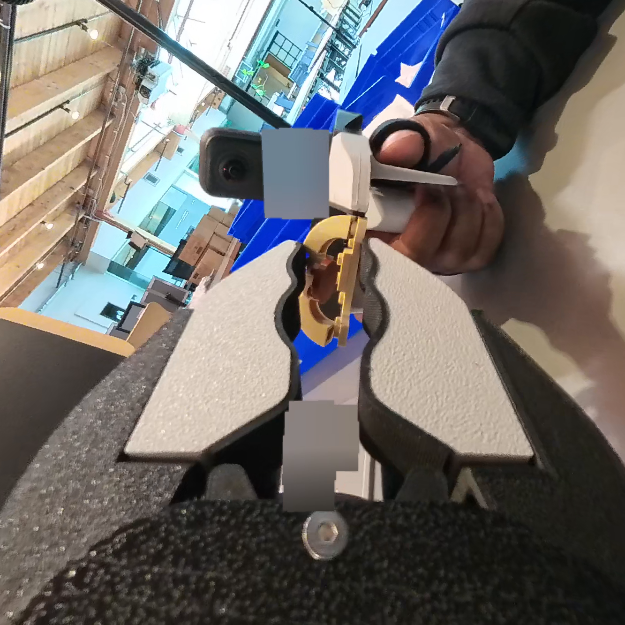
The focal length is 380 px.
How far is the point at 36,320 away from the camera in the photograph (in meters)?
0.583

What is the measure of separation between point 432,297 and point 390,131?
4.33 inches

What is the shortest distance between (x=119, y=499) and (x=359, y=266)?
9.0cm

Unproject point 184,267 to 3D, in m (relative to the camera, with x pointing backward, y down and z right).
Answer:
(-3.100, -0.390, -1.021)

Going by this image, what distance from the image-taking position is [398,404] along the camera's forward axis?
7.2 centimetres

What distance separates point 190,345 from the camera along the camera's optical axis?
85 mm

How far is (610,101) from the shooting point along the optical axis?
215 mm

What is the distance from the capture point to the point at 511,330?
21.1cm

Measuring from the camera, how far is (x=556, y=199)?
220mm

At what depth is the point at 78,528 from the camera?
58mm

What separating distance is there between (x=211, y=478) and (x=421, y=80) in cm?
77.5

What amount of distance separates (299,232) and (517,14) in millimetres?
348

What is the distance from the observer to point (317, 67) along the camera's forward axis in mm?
4345

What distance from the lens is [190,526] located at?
0.054 metres

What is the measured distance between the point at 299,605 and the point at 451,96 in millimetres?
297

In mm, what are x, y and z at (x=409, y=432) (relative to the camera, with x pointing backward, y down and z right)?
(-67, 20, 17)

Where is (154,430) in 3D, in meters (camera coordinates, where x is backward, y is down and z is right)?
(-0.070, 0.020, -0.027)
